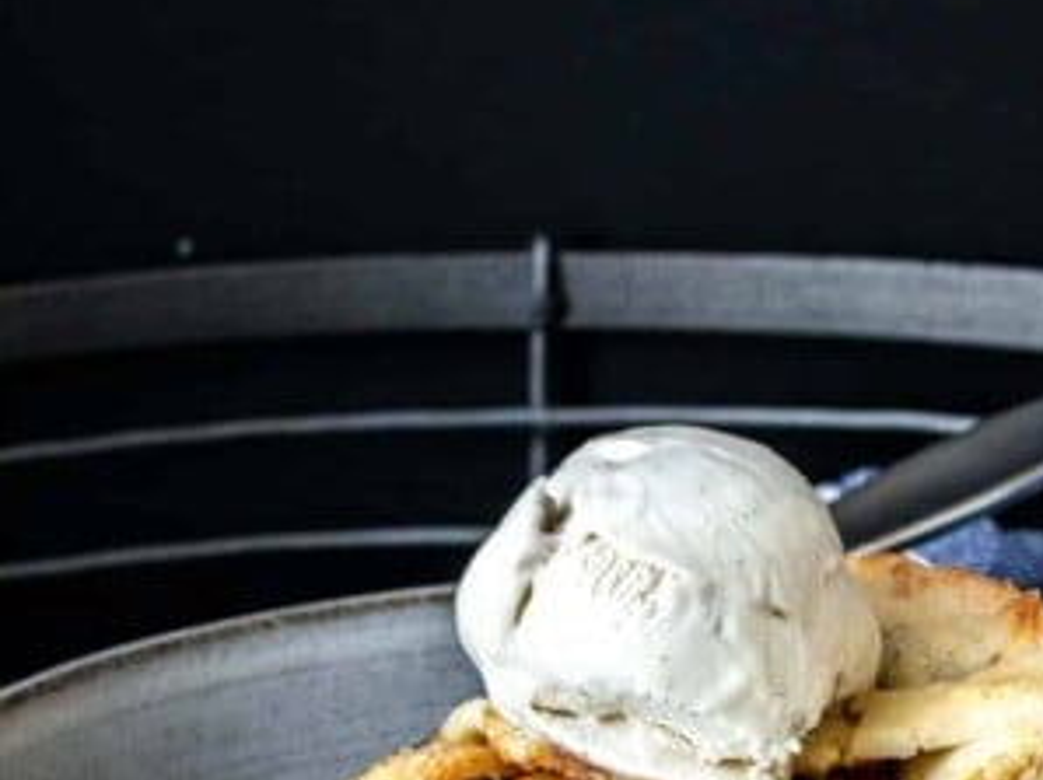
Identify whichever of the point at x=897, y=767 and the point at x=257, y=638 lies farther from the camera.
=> The point at x=257, y=638.
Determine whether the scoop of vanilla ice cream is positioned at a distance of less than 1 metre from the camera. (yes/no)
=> Yes.
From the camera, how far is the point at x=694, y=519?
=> 0.587 metres.
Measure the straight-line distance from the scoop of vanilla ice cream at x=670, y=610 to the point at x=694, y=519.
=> 0.013 metres.
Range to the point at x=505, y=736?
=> 0.603 metres.
